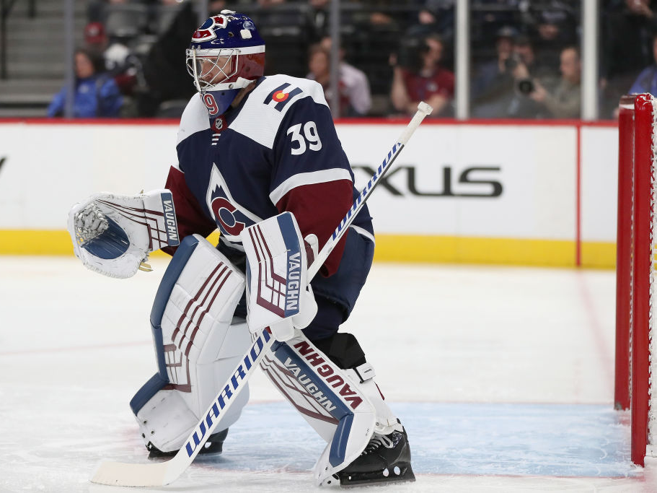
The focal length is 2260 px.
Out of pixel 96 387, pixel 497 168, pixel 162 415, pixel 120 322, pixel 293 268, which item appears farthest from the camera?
pixel 497 168

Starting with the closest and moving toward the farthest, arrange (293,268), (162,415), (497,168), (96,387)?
(293,268) < (162,415) < (96,387) < (497,168)

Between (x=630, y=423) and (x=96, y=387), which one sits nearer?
(x=630, y=423)

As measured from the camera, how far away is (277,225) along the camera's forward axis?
468 centimetres

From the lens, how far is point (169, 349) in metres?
5.38

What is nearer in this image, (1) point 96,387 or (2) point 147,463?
(2) point 147,463

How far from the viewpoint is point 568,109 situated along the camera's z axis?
12945mm

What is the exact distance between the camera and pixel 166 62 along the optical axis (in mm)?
14219

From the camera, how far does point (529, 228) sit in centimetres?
1265

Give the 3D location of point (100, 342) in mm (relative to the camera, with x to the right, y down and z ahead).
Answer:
(-863, 363, 8547)

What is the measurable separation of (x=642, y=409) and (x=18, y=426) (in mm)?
1786

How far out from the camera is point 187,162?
5352 millimetres

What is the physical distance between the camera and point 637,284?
209 inches

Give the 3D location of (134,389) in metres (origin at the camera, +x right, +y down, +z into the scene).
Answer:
(-0.61, 0.45, 7.06)

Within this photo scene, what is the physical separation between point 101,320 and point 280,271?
16.0 feet

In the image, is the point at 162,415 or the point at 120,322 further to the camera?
the point at 120,322

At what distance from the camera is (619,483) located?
5105 mm

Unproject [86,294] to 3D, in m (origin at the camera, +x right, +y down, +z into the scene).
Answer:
(-1.15, 0.23, 10.73)

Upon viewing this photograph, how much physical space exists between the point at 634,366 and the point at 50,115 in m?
9.25

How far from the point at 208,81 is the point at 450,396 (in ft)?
6.81

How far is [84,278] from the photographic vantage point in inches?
459

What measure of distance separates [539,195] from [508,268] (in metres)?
0.45

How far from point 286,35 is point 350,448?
30.2ft
